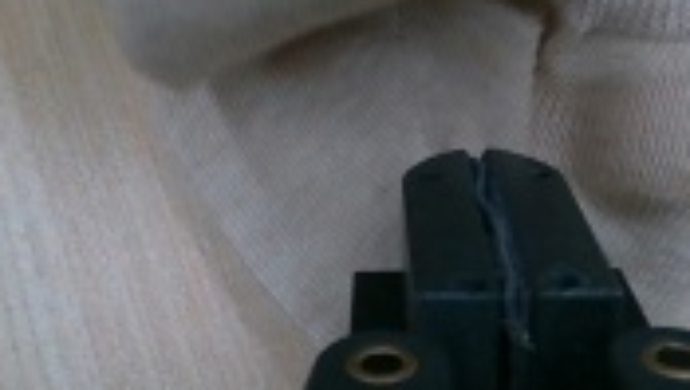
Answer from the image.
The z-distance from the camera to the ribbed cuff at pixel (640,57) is 0.105 m.
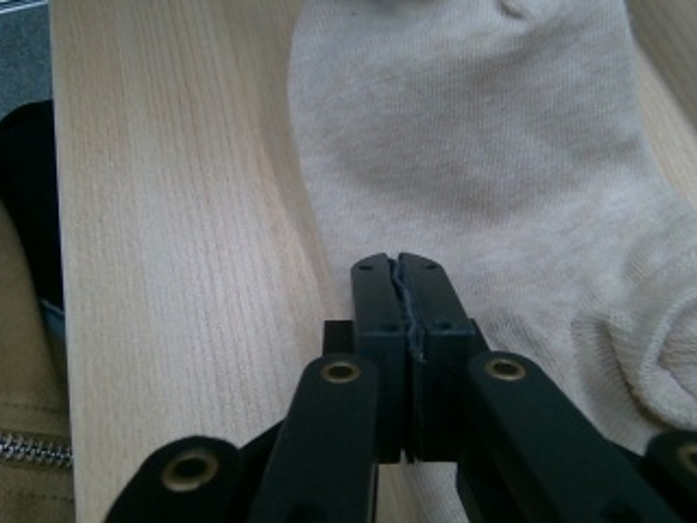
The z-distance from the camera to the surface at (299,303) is 0.118 m.
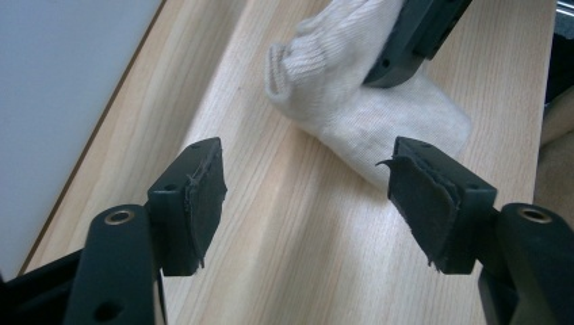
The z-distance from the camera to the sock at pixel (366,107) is 0.124 m.
